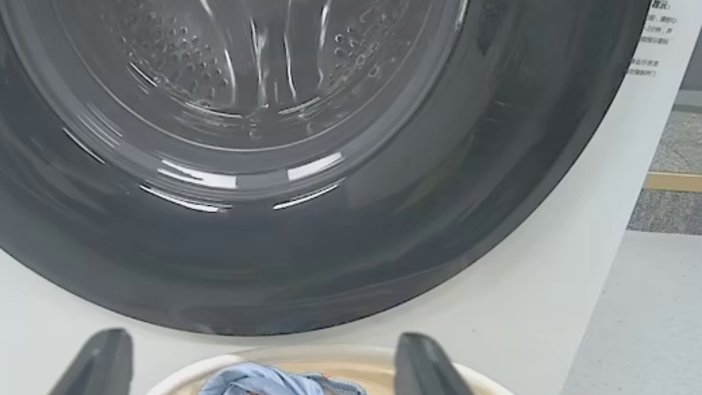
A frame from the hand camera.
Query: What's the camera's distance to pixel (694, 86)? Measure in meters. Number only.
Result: 1.508
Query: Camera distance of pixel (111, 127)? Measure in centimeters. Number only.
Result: 48.8
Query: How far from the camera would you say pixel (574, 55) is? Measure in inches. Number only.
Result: 16.7
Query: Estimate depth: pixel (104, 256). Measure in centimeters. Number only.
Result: 47.3
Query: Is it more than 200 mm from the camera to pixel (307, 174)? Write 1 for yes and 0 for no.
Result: 1
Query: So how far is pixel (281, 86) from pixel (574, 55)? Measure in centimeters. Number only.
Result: 19.5
